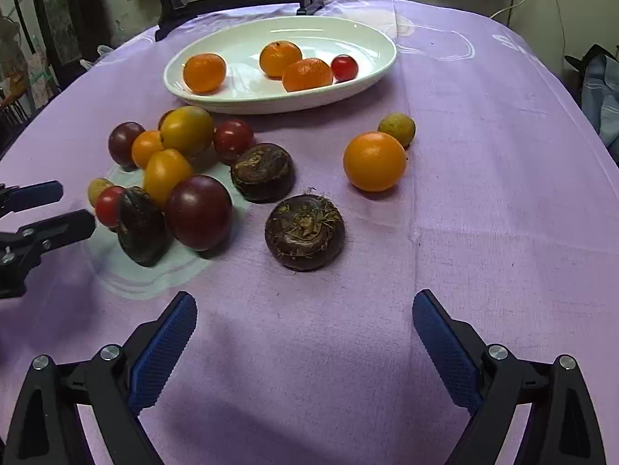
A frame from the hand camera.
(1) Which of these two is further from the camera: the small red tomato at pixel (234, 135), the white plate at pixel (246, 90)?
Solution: white plate
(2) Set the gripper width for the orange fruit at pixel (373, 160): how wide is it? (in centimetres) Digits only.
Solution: 3.8
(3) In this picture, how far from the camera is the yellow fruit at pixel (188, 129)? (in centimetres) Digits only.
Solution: 17.2
